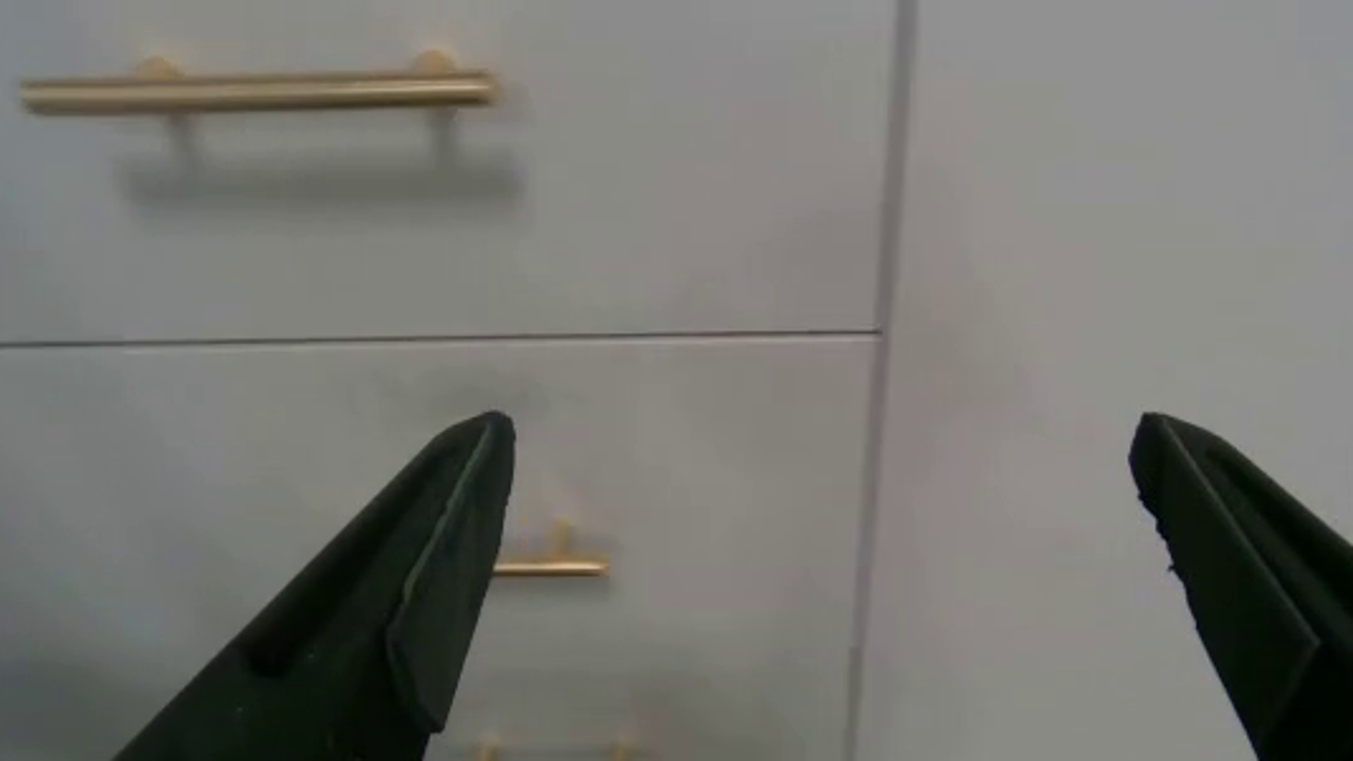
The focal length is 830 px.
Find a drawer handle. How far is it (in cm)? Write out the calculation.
Pixel: (155, 89)
Edge pixels: (21, 90), (491, 78)
Size in the image = sqrt((491 - 21)^2 + (90 - 78)^2) = 470 px
Actual size ≈ 13.3 cm
Distance from the camera = focal length * actual size / size in the image = 830 * 13.3 / 470 = 23.5 cm
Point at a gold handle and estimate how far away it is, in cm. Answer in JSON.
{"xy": [560, 565], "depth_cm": 39.9}
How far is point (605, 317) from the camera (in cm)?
31.4
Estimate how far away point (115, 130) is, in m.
0.262
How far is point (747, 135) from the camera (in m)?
0.265
